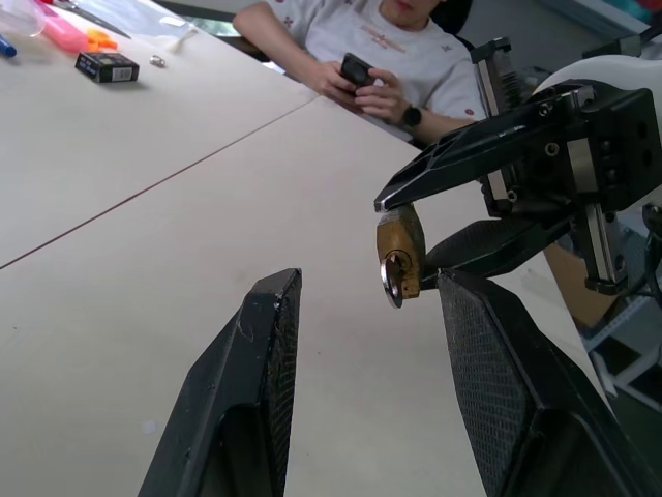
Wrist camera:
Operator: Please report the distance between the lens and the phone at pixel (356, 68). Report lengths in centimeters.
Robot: Approx. 75 cm
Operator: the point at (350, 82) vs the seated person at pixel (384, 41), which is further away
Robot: The seated person at pixel (384, 41)
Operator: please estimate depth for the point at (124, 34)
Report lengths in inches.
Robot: Approx. 20 in
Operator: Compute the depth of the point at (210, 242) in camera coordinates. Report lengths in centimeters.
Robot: Approx. 27 cm
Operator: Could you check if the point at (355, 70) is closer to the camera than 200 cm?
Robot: Yes
